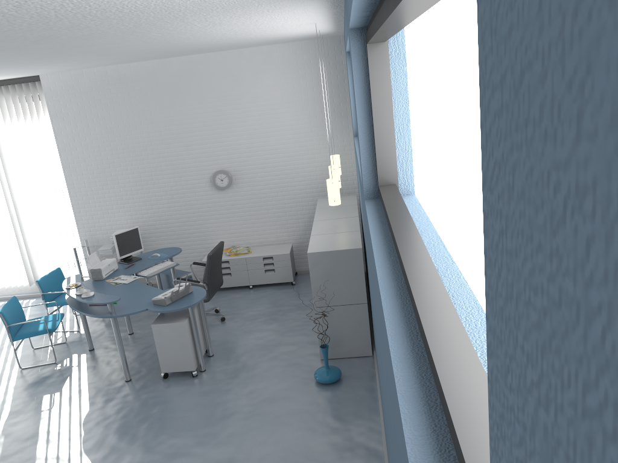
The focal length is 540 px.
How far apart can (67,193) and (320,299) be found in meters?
4.69

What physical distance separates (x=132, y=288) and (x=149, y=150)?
7.96 ft

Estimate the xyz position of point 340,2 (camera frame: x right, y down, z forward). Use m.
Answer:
(0.21, -1.56, 3.63)

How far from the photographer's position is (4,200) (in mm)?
7989

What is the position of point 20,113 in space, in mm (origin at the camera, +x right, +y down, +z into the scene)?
(-4093, -1672, 7586)

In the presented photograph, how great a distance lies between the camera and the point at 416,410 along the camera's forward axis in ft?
3.90

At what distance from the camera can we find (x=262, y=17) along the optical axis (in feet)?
12.9

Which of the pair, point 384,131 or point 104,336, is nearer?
point 384,131

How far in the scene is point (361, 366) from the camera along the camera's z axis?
5192 millimetres

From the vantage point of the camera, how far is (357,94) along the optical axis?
9.95 ft

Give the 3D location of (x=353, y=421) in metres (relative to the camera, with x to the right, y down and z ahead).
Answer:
(0.36, 1.56, 4.39)

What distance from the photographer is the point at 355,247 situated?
199 inches

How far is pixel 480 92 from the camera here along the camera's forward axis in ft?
0.71

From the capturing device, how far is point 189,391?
5119 millimetres

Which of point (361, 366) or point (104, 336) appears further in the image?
point (104, 336)

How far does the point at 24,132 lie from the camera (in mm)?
7646

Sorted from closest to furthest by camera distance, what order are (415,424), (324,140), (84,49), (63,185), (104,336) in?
1. (415,424)
2. (84,49)
3. (104,336)
4. (324,140)
5. (63,185)

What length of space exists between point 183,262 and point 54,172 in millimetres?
2268

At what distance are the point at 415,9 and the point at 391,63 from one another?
1640mm

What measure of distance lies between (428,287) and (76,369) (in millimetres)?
5278

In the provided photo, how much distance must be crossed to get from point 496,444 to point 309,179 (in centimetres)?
727

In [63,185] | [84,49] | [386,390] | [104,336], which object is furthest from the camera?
[63,185]

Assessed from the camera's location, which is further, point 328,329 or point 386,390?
point 328,329
